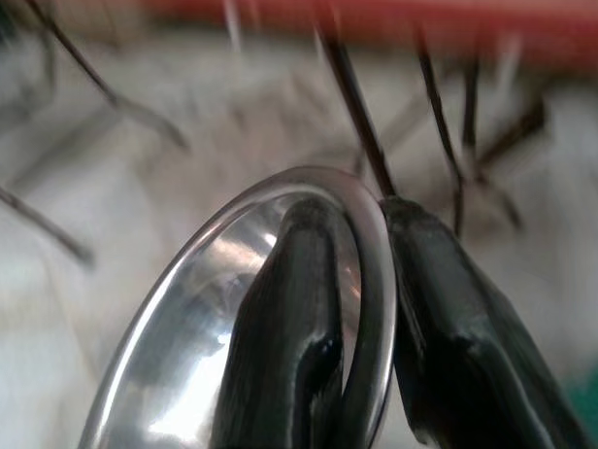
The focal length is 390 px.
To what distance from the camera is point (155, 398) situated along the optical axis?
0.16 meters

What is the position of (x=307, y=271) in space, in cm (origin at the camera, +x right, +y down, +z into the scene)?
(0.1, 0.8, 6.6)

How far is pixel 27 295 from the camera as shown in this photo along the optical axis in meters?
0.88

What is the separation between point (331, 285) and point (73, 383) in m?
0.92

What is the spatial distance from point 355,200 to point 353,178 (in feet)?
0.04

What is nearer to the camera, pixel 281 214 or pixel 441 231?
pixel 441 231

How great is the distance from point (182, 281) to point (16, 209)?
109.3cm

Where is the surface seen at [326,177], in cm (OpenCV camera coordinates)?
(0.8, -1.4, 11.6)

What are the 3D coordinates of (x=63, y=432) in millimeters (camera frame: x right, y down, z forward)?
(-453, 400, 761)

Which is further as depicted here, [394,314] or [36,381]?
[36,381]

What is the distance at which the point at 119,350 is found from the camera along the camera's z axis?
167mm

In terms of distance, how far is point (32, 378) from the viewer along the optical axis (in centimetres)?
80.1

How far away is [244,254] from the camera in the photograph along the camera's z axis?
0.565ft

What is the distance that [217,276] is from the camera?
0.573ft

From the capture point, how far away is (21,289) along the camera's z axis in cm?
89.1

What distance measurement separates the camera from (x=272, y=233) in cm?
16.2

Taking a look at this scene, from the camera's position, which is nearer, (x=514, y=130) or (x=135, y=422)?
(x=135, y=422)

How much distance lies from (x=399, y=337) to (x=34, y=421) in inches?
37.51

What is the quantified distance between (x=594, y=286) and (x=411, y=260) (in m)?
1.04

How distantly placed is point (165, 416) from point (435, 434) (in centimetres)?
12.6

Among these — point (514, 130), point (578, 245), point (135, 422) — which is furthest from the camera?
point (578, 245)

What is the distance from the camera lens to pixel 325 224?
0.269ft

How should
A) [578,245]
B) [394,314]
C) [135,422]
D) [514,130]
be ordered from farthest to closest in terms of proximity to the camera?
[578,245] > [514,130] > [135,422] > [394,314]
